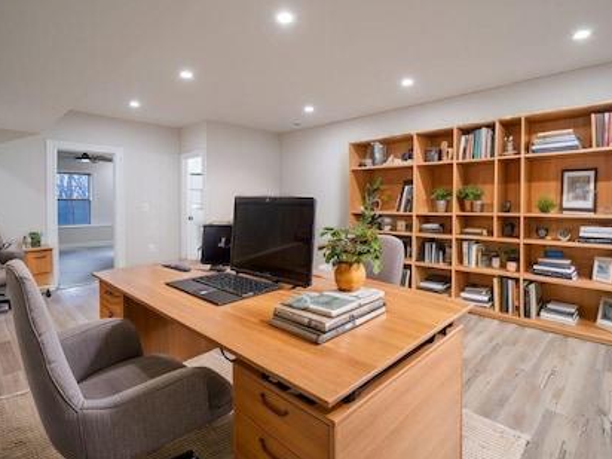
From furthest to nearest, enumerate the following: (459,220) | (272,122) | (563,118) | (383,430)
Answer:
(272,122)
(459,220)
(563,118)
(383,430)

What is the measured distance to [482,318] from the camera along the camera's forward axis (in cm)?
348

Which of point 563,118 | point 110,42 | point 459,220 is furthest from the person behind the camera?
point 459,220

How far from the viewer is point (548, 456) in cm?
165

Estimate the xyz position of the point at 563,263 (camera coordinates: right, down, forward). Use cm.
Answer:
(241, 31, 301)

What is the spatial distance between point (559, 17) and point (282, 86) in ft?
8.27

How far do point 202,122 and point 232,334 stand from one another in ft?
15.4

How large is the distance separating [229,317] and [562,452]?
1.78m

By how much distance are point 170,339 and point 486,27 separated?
3.10 meters

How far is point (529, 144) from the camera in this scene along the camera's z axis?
327cm

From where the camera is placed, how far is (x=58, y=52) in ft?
7.54

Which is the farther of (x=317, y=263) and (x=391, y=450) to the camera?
(x=317, y=263)

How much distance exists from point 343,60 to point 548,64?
1906 mm

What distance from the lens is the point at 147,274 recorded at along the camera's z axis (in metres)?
2.14

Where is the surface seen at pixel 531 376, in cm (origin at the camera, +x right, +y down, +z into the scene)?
(159, 102, 234)

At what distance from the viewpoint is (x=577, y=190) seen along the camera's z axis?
3.03 meters

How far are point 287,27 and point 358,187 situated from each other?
8.38 ft

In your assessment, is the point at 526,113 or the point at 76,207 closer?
the point at 526,113

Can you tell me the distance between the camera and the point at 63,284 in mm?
5253

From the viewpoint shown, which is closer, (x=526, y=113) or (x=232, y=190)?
(x=526, y=113)

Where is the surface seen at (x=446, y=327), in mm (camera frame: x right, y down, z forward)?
(554, 378, 1309)

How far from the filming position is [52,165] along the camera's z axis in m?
4.71

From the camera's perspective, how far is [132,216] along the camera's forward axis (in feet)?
17.6
